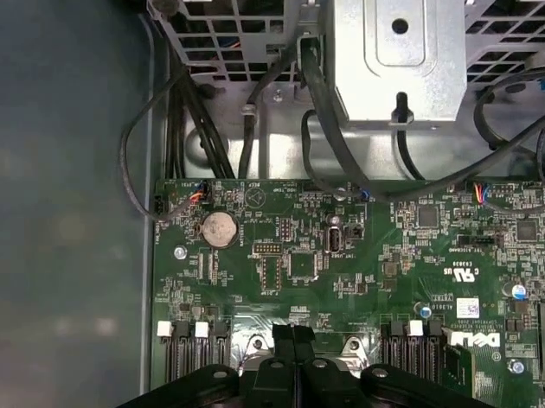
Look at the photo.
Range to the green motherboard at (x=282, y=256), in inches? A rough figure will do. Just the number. 8
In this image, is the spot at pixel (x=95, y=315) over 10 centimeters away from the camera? yes
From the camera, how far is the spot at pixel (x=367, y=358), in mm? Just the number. 196
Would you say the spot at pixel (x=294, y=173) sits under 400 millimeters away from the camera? yes
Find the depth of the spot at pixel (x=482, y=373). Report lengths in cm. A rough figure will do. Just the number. 20
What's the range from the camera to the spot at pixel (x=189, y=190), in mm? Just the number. 207
